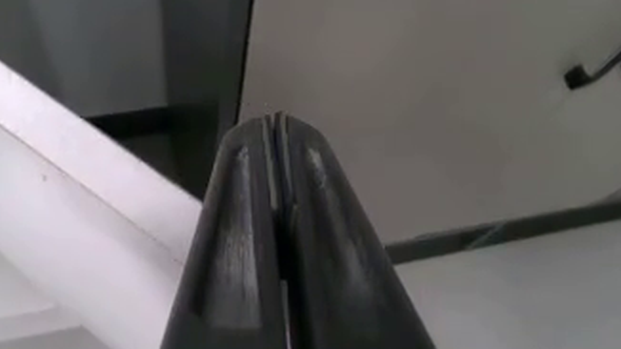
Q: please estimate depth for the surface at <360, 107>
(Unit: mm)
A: 446
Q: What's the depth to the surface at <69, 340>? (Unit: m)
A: 0.900
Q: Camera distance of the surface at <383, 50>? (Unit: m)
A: 0.385
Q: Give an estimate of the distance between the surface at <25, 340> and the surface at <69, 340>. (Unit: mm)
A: 65
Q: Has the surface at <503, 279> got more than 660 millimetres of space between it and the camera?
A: Yes.
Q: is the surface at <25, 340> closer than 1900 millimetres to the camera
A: Yes.
